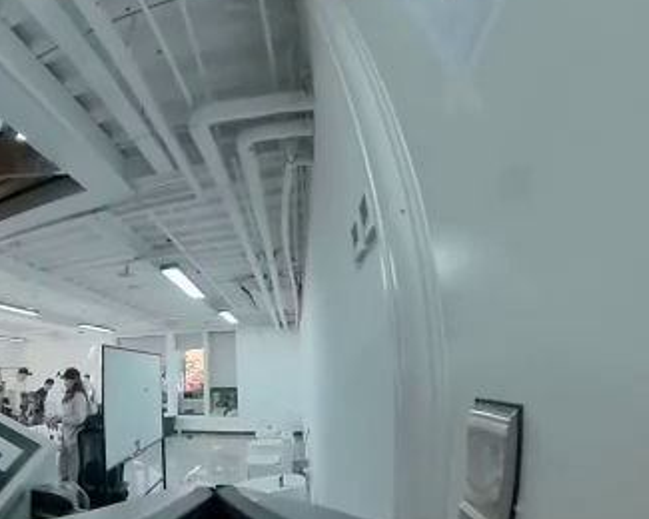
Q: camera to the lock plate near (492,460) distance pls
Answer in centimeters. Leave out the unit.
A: 23.2
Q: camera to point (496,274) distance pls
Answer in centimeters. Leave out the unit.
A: 27.8
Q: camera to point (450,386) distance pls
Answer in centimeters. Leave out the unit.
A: 33.8
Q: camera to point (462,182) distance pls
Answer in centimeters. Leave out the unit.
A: 33.2
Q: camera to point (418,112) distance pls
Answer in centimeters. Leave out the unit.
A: 41.5
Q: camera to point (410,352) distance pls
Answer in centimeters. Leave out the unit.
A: 42.4
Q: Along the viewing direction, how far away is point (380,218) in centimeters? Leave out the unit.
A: 55.1
